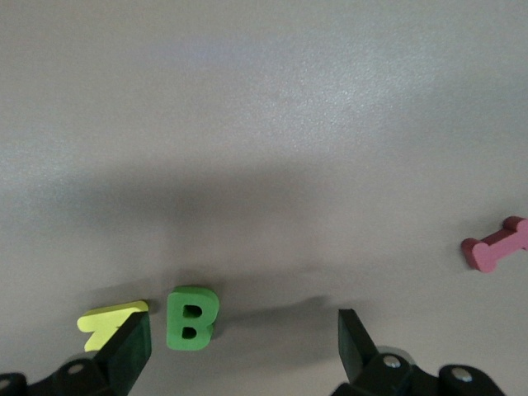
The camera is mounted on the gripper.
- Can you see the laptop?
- No
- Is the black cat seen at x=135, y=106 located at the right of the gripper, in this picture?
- I can't answer that: there isn't a black cat in the photo.
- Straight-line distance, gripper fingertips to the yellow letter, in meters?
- The yellow letter is 0.069 metres away.
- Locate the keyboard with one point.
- I don't see any keyboard in this image.
